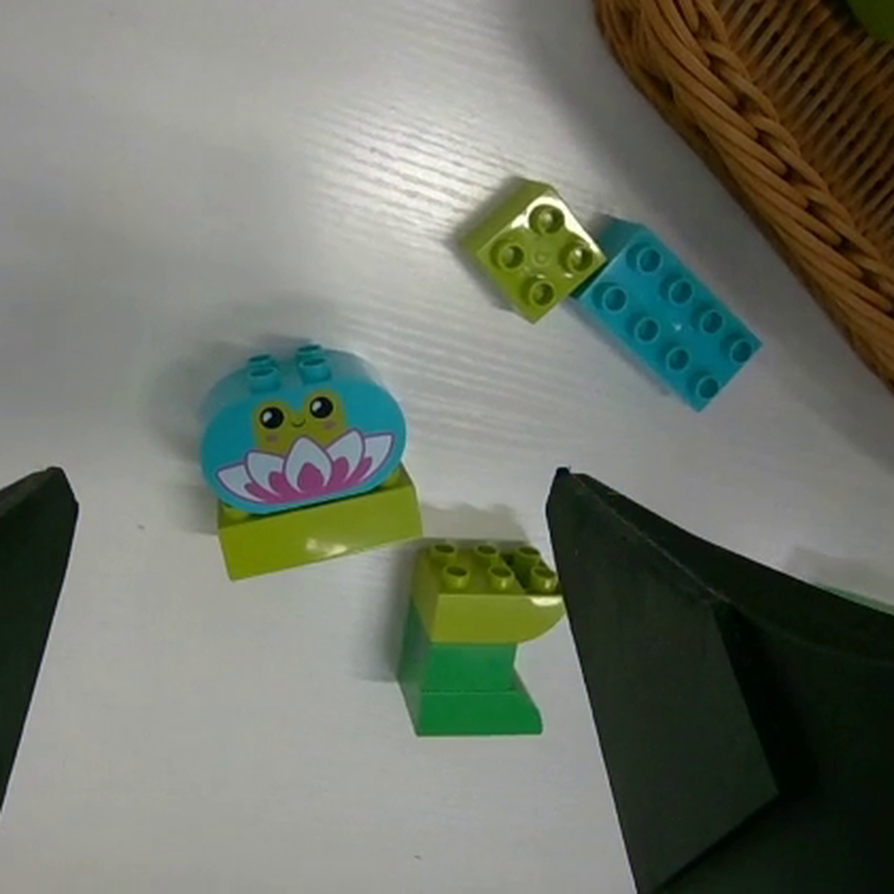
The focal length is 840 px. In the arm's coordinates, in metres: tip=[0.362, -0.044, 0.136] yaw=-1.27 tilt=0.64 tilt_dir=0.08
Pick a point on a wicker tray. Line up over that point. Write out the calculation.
Wicker tray: at (869, 151)
Where the gripper would land: (261, 352)
Error right in the image ≈ 0.204 m
Error up in the image ≈ 0.060 m
Image right, in the arm's axes = (cos(yaw), sin(yaw)) = (cos(-1.27), sin(-1.27)) = (0.296, -0.955)
Image up, in the arm's axes = (-sin(yaw), cos(yaw)) = (0.955, 0.296)
Move = error right × image right + error up × image up = 0.204 × (0.296, -0.955) + 0.060 × (0.955, 0.296) = (0.118, -0.177) m
Target = tip + move = (0.362, -0.044) + (0.118, -0.177) = (0.480, -0.221) m
Distance to move = √(0.118² + (-0.177)²) = 0.213 m
Lined up before the move (within 0.02 m)? 0.213 ≥ 0.02, so no
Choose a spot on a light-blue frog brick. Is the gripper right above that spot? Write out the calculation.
Light-blue frog brick: at (306, 427)
Where the gripper would land: (261, 352)
Error right in the image ≈ 0.012 m
Error up in the image ≈ -0.019 m
Image right, in the arm's axes = (cos(yaw), sin(yaw)) = (cos(-1.27), sin(-1.27)) = (0.296, -0.955)
Image up, in the arm's axes = (-sin(yaw), cos(yaw)) = (0.955, 0.296)
Move = error right × image right + error up × image up = 0.012 × (0.296, -0.955) + (-0.019) × (0.955, 0.296) = (-0.015, -0.017) m
Target = tip + move = (0.362, -0.044) + (-0.015, -0.017) = (0.347, -0.061) m
Distance to move = √((-0.015)² + (-0.017)²) = 0.023 m
Lined up (within 0.02 m)? 0.023 ≥ 0.02, so no
